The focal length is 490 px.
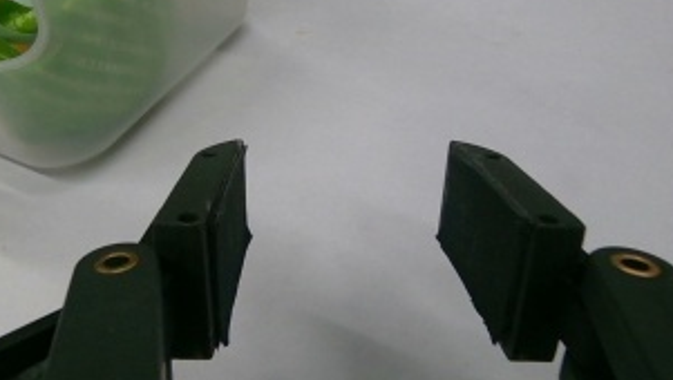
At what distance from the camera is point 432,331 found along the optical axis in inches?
5.21

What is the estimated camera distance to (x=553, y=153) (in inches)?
7.05

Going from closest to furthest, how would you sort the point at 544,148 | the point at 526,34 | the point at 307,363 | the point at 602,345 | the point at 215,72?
1. the point at 602,345
2. the point at 307,363
3. the point at 544,148
4. the point at 215,72
5. the point at 526,34

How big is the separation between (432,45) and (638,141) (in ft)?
0.301

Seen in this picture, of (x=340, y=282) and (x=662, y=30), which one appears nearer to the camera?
(x=340, y=282)

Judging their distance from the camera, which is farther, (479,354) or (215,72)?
(215,72)

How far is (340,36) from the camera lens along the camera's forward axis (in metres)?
0.229

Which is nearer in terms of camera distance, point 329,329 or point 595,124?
point 329,329

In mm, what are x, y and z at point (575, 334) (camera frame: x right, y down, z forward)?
(35, 21, 75)

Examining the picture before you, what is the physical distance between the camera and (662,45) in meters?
0.229

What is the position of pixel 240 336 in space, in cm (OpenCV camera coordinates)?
(-2.6, 3.9, 12.9)

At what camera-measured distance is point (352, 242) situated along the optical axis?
5.93 inches

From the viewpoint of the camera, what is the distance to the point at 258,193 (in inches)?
6.42

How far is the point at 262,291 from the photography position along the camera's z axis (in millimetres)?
138

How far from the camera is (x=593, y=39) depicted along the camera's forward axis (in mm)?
232

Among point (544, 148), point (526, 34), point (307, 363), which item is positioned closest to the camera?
point (307, 363)

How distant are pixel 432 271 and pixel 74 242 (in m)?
0.110

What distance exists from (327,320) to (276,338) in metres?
0.015

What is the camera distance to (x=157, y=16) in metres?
0.162

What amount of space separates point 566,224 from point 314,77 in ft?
0.494

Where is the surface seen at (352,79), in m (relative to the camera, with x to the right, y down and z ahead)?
(0.006, -0.048, 0.207)

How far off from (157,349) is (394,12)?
0.226 m
